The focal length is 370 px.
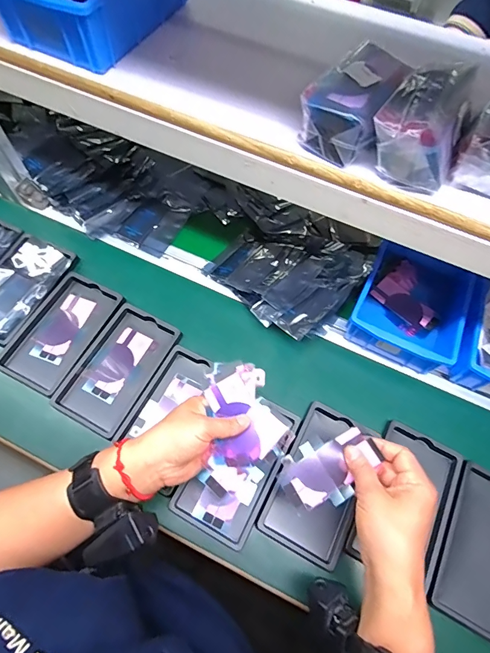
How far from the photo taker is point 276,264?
532 millimetres

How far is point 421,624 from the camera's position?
290mm

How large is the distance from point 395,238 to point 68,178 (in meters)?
0.502

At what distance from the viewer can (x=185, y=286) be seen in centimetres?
54.8

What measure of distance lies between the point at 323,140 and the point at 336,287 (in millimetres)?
208

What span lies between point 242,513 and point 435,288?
1.353 feet

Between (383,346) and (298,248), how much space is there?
0.178m

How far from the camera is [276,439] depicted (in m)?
0.386

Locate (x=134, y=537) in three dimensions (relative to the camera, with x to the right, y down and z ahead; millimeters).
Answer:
(-97, 185, 327)

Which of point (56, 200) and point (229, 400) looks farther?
point (56, 200)

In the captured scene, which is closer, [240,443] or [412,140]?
[412,140]

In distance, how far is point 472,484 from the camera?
18.17 inches

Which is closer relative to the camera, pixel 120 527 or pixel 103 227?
pixel 120 527

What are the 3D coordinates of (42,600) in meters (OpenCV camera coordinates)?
(-0.135, 0.183, 0.250)

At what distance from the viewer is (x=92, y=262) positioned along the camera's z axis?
0.557m

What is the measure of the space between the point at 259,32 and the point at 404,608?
25.52 inches

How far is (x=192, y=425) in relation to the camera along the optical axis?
13.97 inches

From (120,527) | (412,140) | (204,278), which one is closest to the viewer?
(412,140)

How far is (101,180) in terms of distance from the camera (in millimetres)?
583

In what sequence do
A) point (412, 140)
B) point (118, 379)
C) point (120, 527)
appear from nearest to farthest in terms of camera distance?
point (412, 140) < point (120, 527) < point (118, 379)

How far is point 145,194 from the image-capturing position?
598 mm

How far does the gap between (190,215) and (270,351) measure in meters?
0.261

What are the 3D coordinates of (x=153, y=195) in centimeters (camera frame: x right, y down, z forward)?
(-14.7, -21.1, 59.9)
